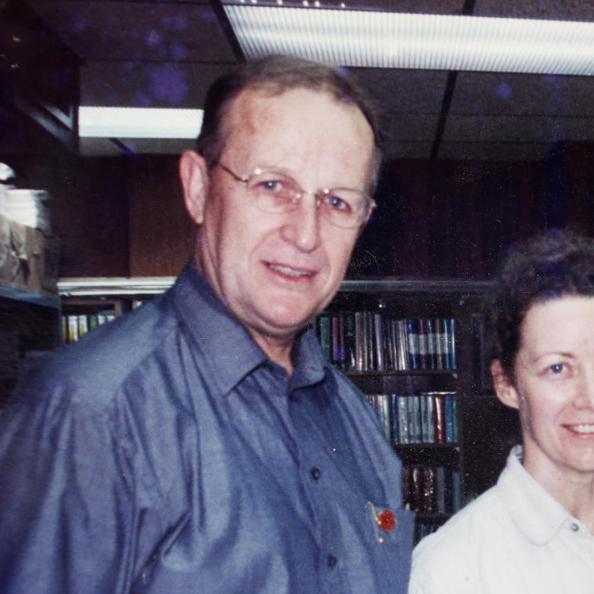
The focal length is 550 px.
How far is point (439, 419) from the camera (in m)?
3.27
